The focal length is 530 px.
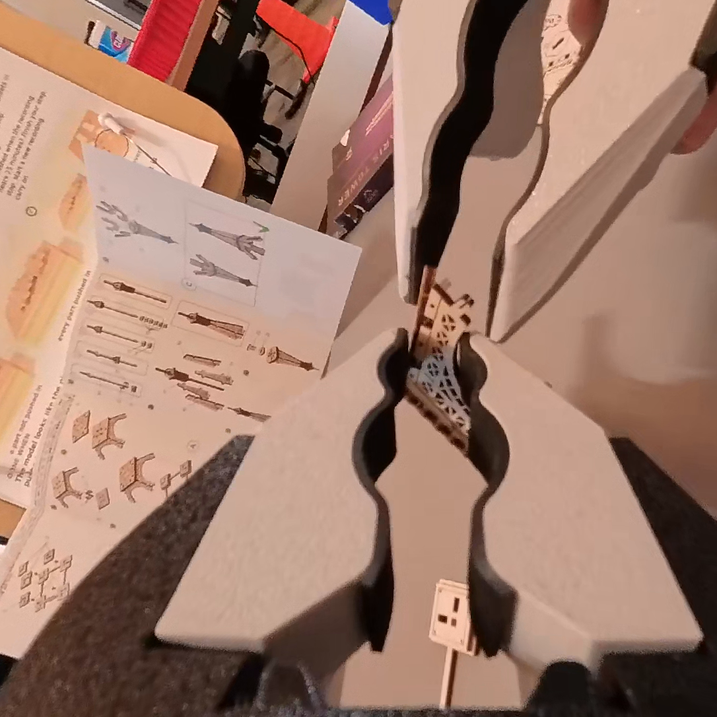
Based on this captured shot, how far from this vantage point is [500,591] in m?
0.066

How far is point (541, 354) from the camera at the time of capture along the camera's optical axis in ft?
0.729

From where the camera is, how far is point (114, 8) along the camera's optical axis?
10.253ft

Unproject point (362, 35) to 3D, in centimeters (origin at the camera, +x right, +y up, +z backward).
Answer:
(1.2, 32.4, -56.6)

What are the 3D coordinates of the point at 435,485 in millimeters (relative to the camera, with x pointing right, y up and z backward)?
(39, -63, -251)

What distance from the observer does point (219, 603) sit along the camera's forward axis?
0.069 m

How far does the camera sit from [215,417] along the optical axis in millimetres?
381

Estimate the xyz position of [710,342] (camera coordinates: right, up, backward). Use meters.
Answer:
(0.118, 0.005, -0.163)

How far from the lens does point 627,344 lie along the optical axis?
0.189 metres

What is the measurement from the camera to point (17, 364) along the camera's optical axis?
40.8 cm

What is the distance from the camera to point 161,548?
0.078 meters

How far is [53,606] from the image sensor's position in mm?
369
